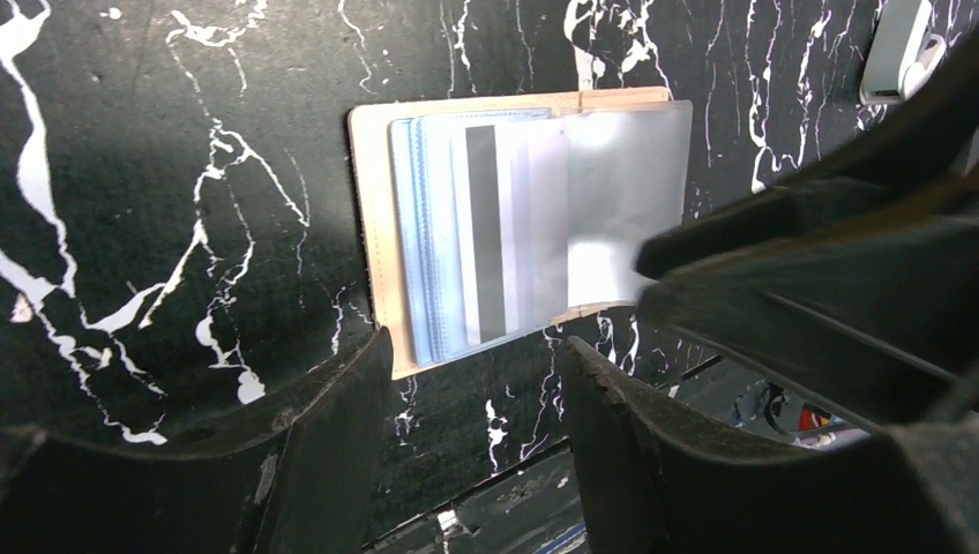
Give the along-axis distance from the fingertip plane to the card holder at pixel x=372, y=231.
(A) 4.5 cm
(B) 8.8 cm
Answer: (A)
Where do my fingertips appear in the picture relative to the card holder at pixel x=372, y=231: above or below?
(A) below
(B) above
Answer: (A)
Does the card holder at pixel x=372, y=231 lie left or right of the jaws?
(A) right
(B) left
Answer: (B)
